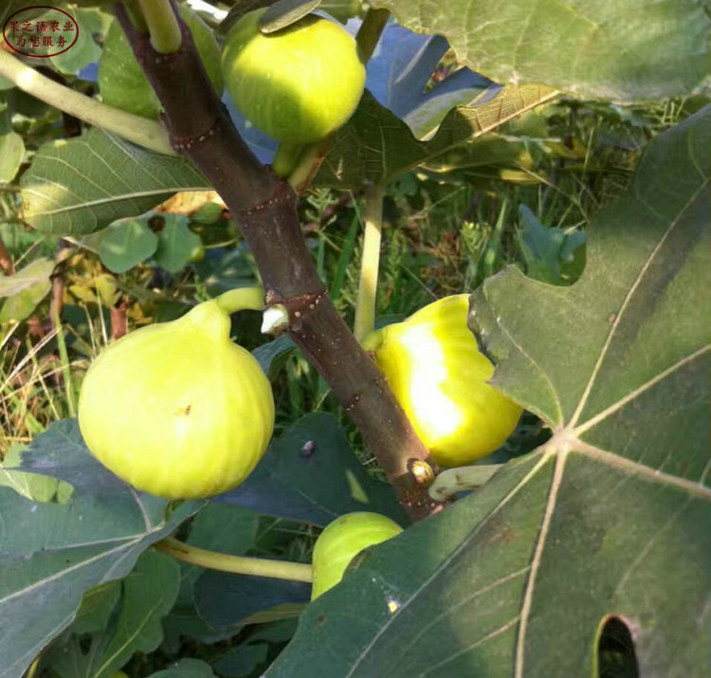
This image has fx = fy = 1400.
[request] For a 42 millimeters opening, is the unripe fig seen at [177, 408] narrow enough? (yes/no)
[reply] No
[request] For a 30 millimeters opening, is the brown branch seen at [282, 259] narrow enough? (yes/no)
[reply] Yes
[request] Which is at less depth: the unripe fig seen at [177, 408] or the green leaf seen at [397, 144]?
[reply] The unripe fig
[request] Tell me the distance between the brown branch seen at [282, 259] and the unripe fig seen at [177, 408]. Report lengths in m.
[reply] 0.050 meters
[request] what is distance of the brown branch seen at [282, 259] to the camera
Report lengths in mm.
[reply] 383 millimeters
